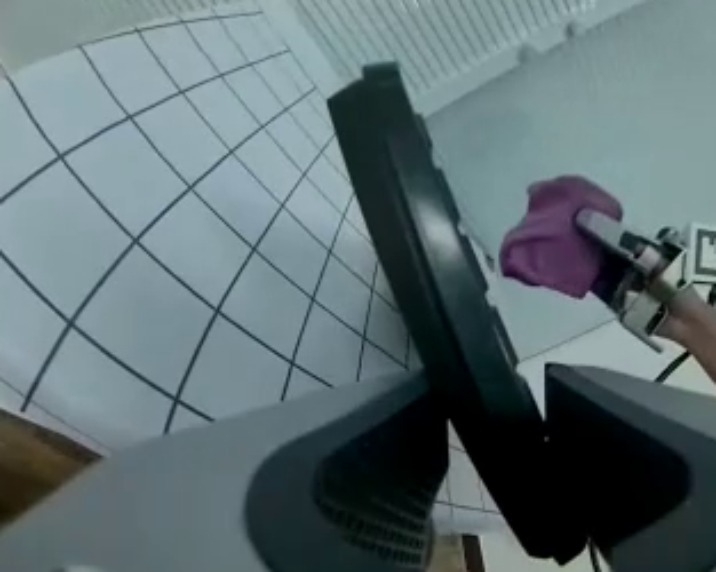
Seen from the camera, which is farther off, the surface at x=374, y=227 or the surface at x=561, y=328?
Answer:
surface at x=561, y=328
Seen from the camera, which is farther off, the surface at x=511, y=195 or the keyboard at pixel x=422, y=280?
Answer:
surface at x=511, y=195
Seen from the camera, which is farther off, the surface at x=184, y=124 or the surface at x=435, y=218?
Answer:
surface at x=184, y=124
Guess how far the surface at x=380, y=1 is from the lens. Answer in metres. Round it.
Answer:
0.50
Estimate depth: the surface at x=392, y=14. Answer in metres. Round it.
Answer:
0.52
what's the real distance the keyboard at pixel x=422, y=280 to the surface at x=374, y=227
Answer in metres. Round it.
Answer:
0.02
Please determine how far apart the surface at x=184, y=124 and the surface at x=561, y=328 are. Answer in metres. Round it.
Answer:
1.33
